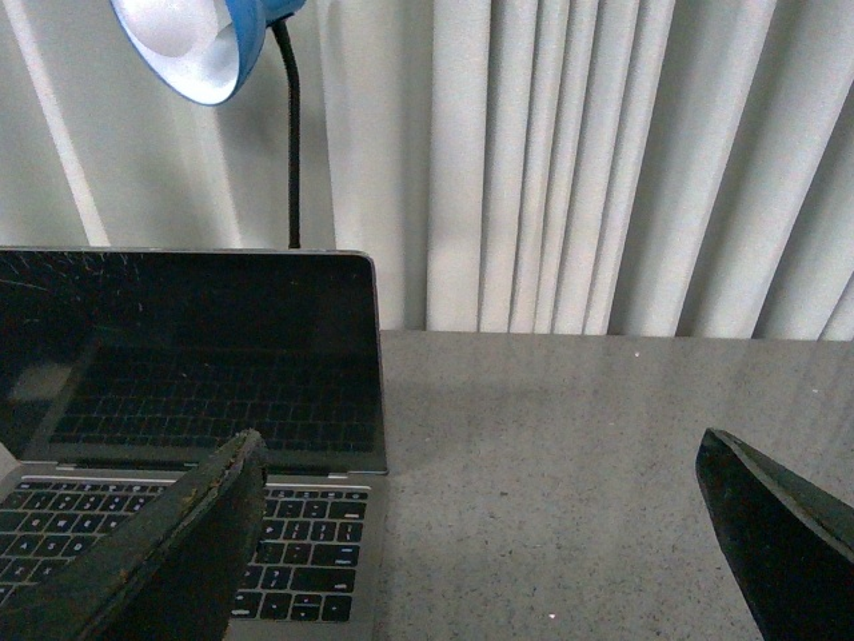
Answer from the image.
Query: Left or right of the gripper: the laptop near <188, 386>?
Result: left
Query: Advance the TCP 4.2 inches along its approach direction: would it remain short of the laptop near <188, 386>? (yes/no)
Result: Yes.
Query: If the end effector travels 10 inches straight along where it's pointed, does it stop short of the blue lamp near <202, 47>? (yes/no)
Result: Yes.
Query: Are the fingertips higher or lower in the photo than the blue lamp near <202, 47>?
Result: Lower.
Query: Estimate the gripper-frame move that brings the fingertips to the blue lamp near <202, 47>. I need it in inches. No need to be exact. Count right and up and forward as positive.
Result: -6, 2, 13
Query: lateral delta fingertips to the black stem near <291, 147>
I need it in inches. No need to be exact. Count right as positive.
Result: -5
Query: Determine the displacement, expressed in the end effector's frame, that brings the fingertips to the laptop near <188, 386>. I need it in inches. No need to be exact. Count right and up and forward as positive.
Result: -7, -6, 9
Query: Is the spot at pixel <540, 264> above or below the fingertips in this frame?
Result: Above.
